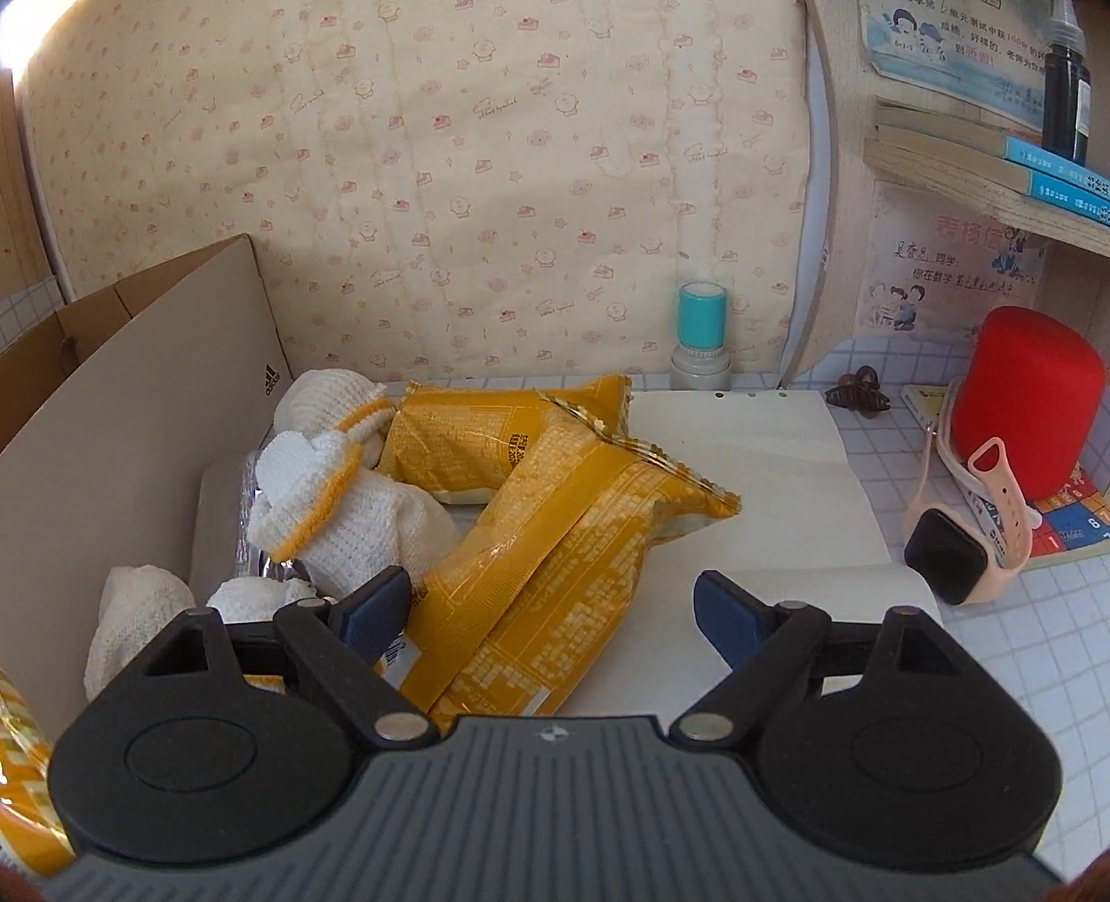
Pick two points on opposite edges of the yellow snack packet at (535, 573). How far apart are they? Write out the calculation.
Physical span ≈ 5.1 cm
Edges: (472, 530), (615, 629)
Apparent span = √((615 - 472)² + (629 - 530)²) = 174 px
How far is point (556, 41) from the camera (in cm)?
19.4
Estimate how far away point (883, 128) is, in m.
0.167
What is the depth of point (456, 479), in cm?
22.1
